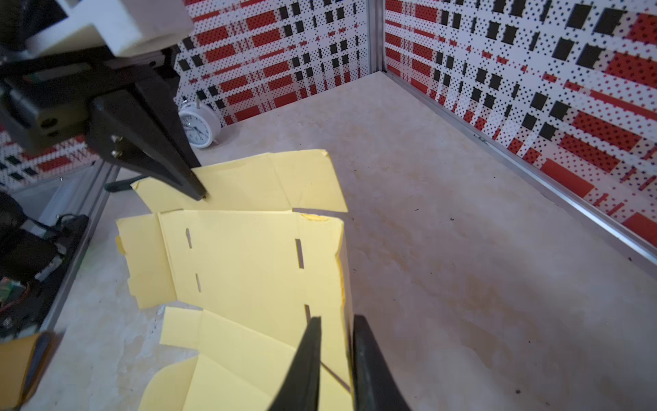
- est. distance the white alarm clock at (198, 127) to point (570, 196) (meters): 0.686
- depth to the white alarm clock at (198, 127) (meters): 0.513
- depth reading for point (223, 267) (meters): 0.202
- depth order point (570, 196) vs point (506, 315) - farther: point (570, 196)
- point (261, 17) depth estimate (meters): 0.533
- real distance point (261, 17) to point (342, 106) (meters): 0.263
